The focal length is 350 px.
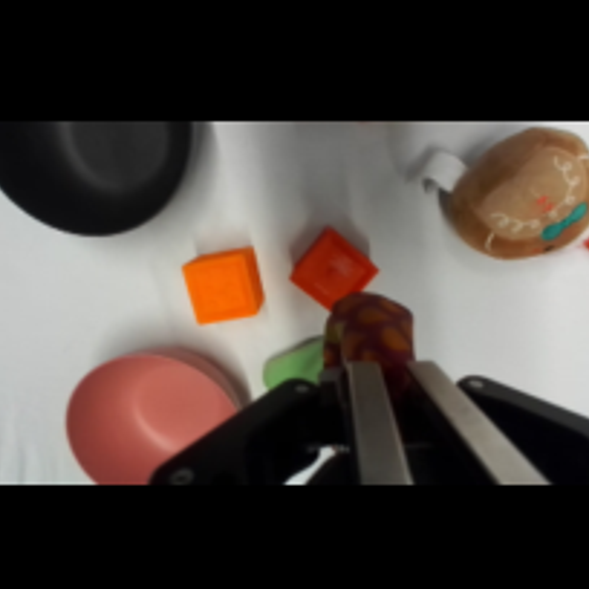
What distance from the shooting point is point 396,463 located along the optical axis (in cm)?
7.0

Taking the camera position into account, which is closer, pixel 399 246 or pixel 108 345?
pixel 399 246

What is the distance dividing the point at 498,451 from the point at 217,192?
1.032 ft

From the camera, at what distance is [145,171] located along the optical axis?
1.086 ft

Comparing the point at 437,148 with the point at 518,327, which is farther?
the point at 518,327

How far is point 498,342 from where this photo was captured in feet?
1.163

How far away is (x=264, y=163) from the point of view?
0.326 meters

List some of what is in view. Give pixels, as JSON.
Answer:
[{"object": "red ball", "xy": [368, 330]}]

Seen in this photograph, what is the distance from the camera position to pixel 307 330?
14.23 inches

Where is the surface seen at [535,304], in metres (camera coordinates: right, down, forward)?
(0.238, 0.010, 0.344)

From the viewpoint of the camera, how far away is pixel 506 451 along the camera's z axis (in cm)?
7.1

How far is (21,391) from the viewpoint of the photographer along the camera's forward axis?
1.296 feet

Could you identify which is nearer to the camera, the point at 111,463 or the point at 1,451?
the point at 111,463

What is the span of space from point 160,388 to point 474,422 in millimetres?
364

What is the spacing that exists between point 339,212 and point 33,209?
0.849 feet

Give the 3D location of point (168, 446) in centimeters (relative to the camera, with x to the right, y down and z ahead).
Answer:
(-14.4, 17.5, 39.6)

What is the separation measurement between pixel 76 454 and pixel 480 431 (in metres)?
0.389

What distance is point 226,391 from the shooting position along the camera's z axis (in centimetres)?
32.8
